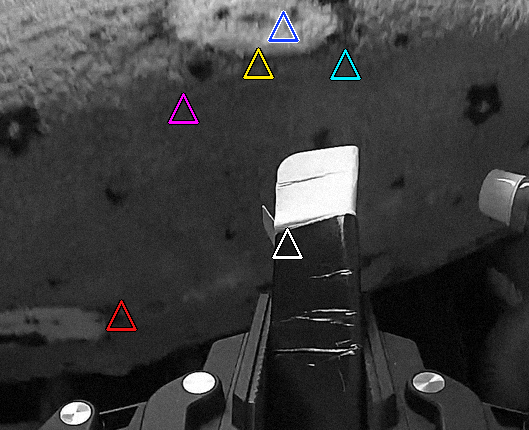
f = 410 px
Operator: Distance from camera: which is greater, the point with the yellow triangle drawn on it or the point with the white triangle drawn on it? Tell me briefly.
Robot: The point with the yellow triangle drawn on it is more distant.
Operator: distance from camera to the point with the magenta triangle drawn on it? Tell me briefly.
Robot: Estimated at 173 mm.
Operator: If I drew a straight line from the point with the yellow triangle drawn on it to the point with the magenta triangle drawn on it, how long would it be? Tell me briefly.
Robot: My estimate is 39 mm.
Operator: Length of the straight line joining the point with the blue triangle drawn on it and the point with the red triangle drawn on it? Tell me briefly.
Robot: Looks like 187 mm.
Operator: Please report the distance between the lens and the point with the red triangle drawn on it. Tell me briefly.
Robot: It's about 235 mm away.
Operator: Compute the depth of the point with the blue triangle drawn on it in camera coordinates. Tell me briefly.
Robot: It's about 179 mm away.
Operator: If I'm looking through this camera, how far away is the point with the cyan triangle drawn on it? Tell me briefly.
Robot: Depth: 180 mm.
